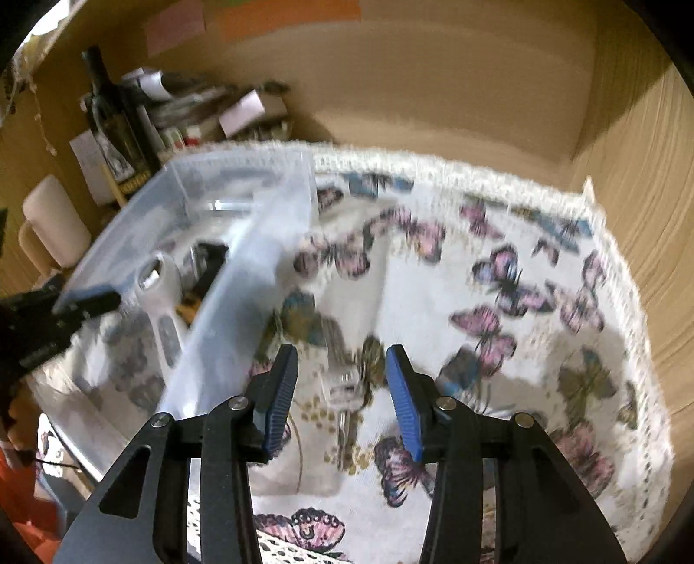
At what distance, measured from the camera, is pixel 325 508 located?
11.0cm

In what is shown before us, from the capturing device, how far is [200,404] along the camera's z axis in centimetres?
10.6

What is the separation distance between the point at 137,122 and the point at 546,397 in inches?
20.25

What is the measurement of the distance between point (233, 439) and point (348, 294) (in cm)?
14.5

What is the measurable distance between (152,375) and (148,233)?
0.469 feet

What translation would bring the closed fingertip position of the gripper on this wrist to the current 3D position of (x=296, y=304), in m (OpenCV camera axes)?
(-0.033, -0.024, 0.064)

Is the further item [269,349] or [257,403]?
[269,349]

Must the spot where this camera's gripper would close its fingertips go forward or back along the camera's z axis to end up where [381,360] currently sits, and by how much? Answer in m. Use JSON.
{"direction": "forward", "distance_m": 0.036}

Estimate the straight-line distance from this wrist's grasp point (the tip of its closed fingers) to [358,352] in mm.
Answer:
41

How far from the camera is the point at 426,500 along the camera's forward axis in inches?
4.25

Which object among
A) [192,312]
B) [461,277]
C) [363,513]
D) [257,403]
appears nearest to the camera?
[257,403]

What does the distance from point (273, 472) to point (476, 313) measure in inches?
6.80

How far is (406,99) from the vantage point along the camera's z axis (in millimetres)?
279

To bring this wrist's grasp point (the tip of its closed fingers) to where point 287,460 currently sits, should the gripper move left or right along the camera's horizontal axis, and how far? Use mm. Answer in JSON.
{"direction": "left", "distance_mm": 31}

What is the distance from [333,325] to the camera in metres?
0.18

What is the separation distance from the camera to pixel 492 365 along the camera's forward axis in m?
0.15

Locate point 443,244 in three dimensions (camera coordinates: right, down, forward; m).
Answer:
(0.092, -0.039, 0.223)

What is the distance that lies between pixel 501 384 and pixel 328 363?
0.12 meters

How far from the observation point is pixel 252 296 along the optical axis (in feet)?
0.51

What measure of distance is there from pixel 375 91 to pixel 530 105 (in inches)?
8.30

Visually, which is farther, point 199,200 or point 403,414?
point 199,200

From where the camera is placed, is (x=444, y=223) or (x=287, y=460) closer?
(x=287, y=460)

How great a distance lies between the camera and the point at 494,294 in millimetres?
188

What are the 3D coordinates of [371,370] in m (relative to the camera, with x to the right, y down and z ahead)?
(0.019, 0.051, 0.161)

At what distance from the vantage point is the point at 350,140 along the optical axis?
13.78 inches

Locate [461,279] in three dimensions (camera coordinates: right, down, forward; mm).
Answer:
(97, -7, 199)

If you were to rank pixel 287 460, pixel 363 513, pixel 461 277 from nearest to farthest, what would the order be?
pixel 363 513 < pixel 287 460 < pixel 461 277
